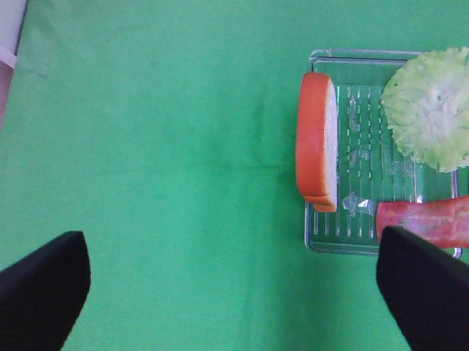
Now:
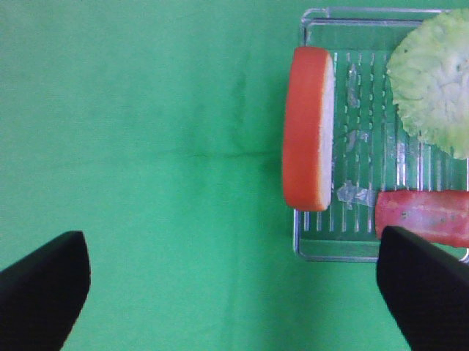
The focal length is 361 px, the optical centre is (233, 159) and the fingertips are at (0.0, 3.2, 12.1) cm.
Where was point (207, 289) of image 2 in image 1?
[228, 282]
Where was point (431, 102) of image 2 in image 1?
[419, 127]
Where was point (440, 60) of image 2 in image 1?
[424, 92]
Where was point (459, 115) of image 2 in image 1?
[442, 136]
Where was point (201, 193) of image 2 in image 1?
[225, 198]
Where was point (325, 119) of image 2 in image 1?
[328, 126]
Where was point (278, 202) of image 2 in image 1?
[291, 209]
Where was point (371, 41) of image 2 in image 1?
[367, 77]
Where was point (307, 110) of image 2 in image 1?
[314, 117]
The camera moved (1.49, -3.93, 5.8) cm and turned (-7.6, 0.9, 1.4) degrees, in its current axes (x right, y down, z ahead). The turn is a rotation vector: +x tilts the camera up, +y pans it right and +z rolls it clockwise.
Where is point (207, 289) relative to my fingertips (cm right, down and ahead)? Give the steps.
Match in image 1: (228, 282)
Lens distortion: small
Corrected for the turn = (228, 282) rotated by (7.6, -0.9, -1.4) degrees = (225, 231)
Disparity in y = 231 − 289 = -58 px
Pixels from centre = 231 − 159 = 72 px
Depth = (focal length × move down − pixels from centre × move ahead) / disparity = (361 × (-3.93) − 72 × 5.8) / (-58) = (-1418.73 − 417.6) / (-58) = -1836.33 / (-58) = 31.7 cm
Right of the camera = (x − centre x) × depth / focal length = (207 − 233) × 31.7 / 361 = -2.3 cm
Down from the camera = (y − centre y) × depth / focal length = (289 − 159) × 31.7 / 361 = 11.4 cm
Offset = (right, down, depth) − fingertips = (-2.3, 11.4, 31.7) − (0.0, 3.2, 12.1) = (-2.3, 8.2, 19.6) cm
Between the fingers? no
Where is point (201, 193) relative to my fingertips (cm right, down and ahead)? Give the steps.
Match in image 1: (225, 198)
Lens distortion: small
Corrected for the turn = (225, 198) rotated by (7.6, -0.9, -1.4) degrees = (220, 150)
Disparity in y = 150 − 193 = -43 px
Pixels from centre = 150 − 159 = -9 px
Depth = (focal length × move down − pixels from centre × move ahead) / disparity = (361 × (-3.93) − (-9) × 5.8) / (-43) = (-1418.73 − (-52.2)) / (-43) = -1366.53 / (-43) = 31.8 cm
Right of the camera = (x − centre x) × depth / focal length = (201 − 233) × 31.8 / 361 = -2.8 cm
Down from the camera = (y − centre y) × depth / focal length = (193 − 159) × 31.8 / 361 = 3.0 cm
Offset = (right, down, depth) − fingertips = (-2.8, 3.0, 31.8) − (0.0, 3.2, 12.1) = (-2.8, -0.2, 19.7) cm
Between the fingers? no
